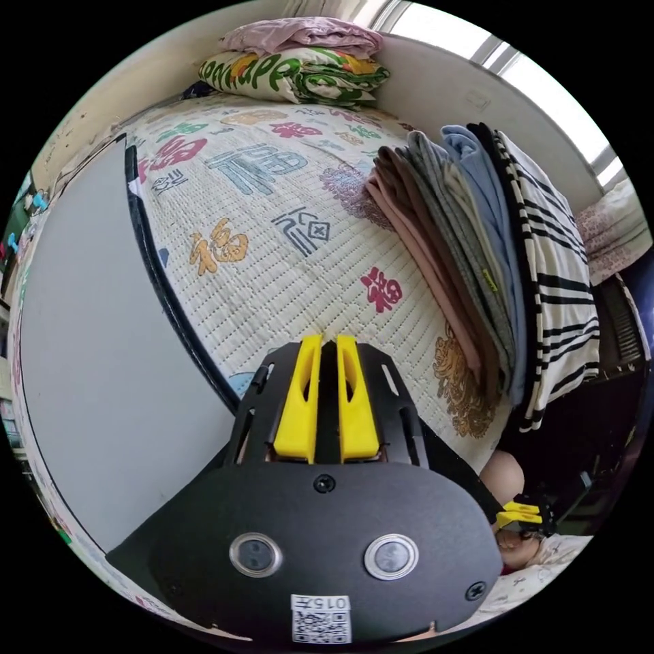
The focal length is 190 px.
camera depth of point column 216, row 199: 27.4 centimeters.
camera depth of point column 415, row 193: 28.6 centimeters.
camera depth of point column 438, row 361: 29.9 centimeters.
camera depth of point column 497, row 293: 24.5 centimeters.
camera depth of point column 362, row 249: 31.5 centimeters.
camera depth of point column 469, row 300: 28.7 centimeters.
